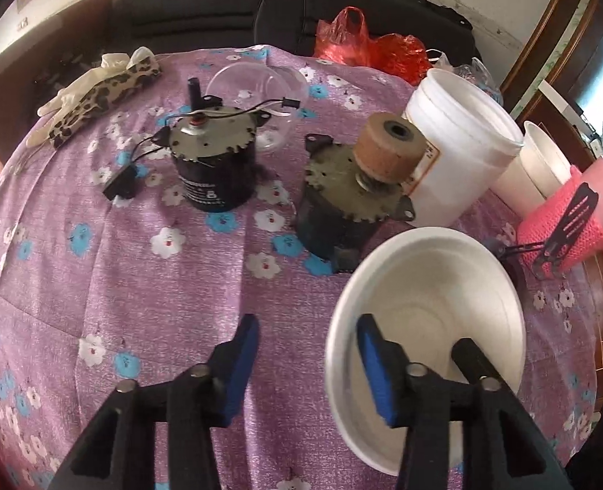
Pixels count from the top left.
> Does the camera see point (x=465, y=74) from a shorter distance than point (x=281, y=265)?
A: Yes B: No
B
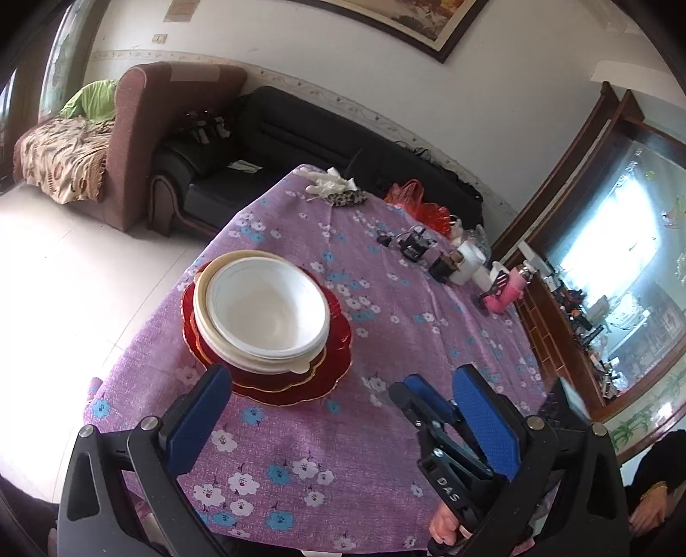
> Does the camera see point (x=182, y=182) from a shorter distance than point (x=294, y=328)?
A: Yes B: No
B
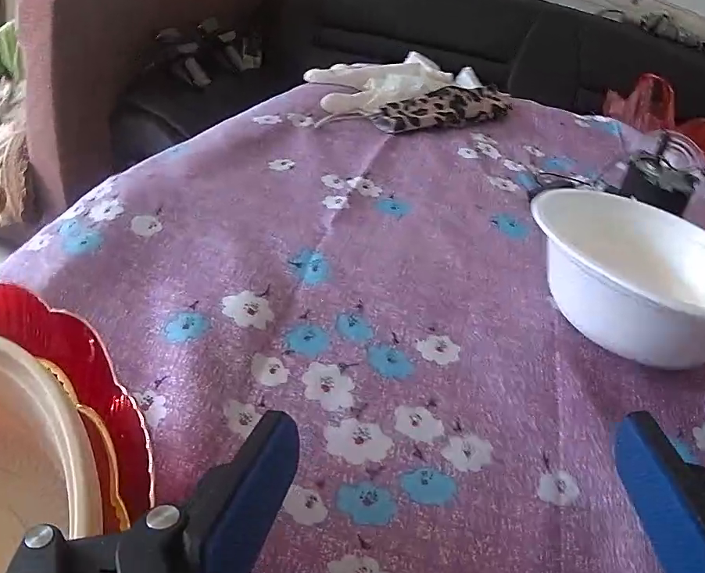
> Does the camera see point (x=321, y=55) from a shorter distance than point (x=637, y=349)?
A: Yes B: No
B
